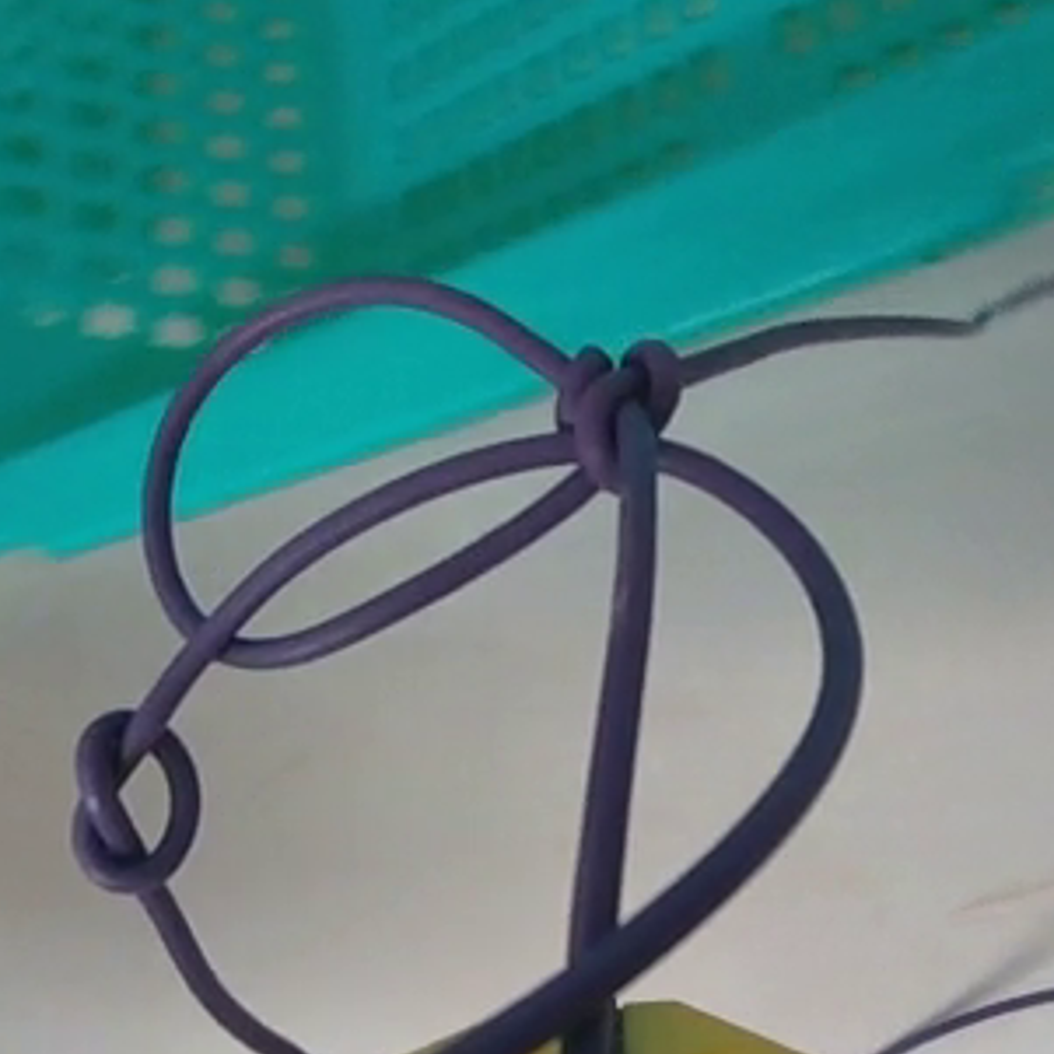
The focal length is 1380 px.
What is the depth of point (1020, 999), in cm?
20.8
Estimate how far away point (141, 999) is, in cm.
32.7
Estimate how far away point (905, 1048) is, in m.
0.218
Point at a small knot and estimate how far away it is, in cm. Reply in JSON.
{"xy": [604, 386], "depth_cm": 10.8}
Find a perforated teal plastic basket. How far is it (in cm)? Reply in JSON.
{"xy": [674, 36], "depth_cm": 25.4}
